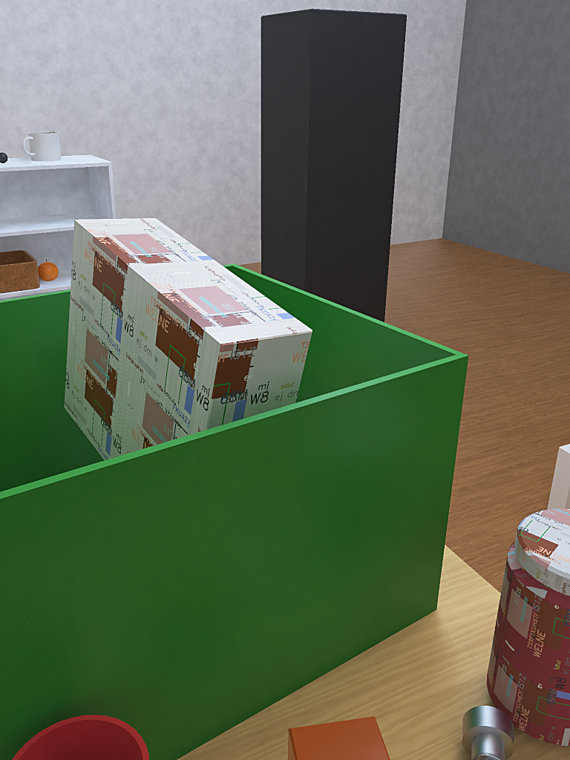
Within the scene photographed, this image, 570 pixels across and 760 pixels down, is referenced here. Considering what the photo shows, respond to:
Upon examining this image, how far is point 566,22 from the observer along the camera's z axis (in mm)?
4095

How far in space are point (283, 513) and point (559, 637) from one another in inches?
7.04

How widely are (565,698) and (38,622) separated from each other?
31.5 cm

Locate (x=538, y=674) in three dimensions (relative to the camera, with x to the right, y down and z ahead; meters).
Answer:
(0.156, 0.181, 0.434)

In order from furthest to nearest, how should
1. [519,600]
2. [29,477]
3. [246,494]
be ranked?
[29,477]
[519,600]
[246,494]

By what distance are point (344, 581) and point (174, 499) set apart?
16.7 centimetres

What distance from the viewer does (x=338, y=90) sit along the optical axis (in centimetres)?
222.4

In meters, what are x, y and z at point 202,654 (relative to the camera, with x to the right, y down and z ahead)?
(-0.050, 0.164, 0.422)

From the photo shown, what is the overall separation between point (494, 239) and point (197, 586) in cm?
484.8

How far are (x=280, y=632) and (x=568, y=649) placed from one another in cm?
17.6

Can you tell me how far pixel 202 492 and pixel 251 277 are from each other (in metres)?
0.33

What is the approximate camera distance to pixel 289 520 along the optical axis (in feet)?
1.41

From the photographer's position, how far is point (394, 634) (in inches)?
21.30

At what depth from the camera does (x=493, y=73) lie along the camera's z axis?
460.9cm

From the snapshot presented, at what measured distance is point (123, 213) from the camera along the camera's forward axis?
13.104ft

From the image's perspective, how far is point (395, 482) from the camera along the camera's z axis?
479mm

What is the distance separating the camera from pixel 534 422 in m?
2.50

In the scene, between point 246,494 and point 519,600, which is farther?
point 519,600

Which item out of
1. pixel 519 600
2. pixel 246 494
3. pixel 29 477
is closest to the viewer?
pixel 246 494

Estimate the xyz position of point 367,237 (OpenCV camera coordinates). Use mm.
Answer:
(291, -499, 2474)

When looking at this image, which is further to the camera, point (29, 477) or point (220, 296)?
point (29, 477)

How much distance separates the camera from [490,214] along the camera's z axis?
486.5 centimetres
